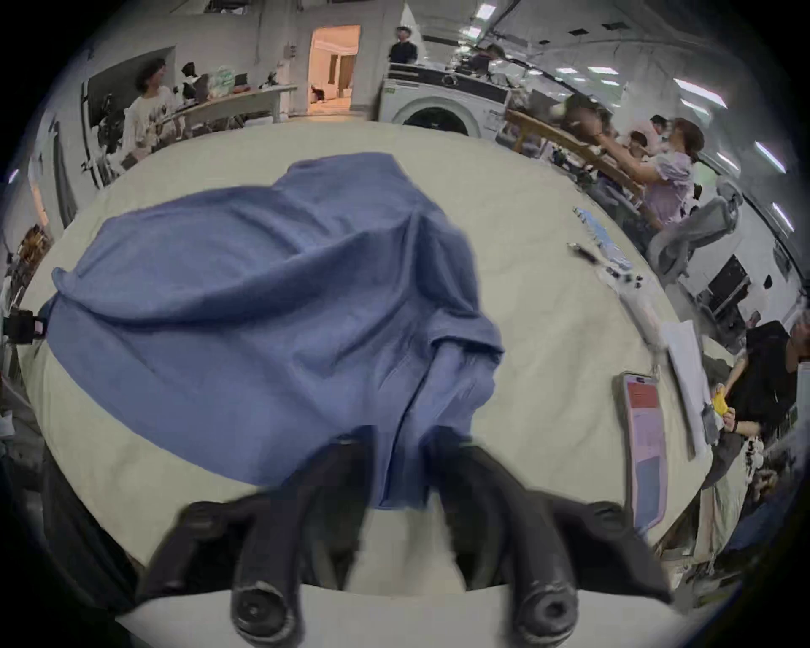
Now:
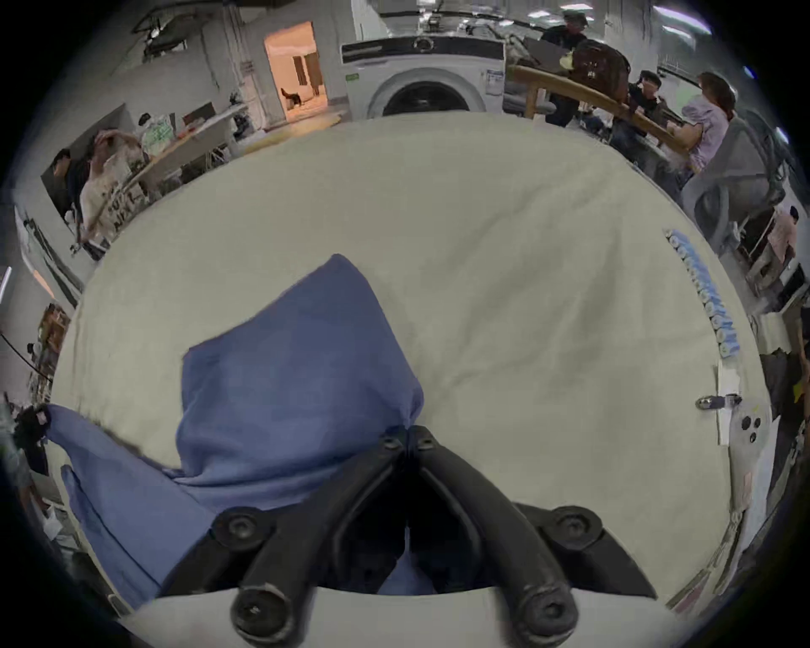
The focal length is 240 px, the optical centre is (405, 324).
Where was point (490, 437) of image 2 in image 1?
[438, 204]
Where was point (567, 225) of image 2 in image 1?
[492, 181]
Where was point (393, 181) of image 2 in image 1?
[407, 151]
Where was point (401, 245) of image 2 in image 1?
[409, 166]
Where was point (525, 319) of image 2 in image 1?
[458, 190]
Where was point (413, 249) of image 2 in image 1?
[414, 168]
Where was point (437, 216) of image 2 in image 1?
[427, 163]
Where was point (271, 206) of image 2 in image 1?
[335, 145]
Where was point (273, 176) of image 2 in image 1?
[329, 135]
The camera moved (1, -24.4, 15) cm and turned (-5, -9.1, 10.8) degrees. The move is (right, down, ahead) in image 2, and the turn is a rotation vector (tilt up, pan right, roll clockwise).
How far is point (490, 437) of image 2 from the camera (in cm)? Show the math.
In image 1: (438, 204)
Lens distortion: too large to triangulate
Depth by eye ≈ 10.9 cm
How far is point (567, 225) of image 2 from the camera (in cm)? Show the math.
In image 1: (492, 181)
Lens distortion: too large to triangulate
Depth by eye ≈ 18.7 cm
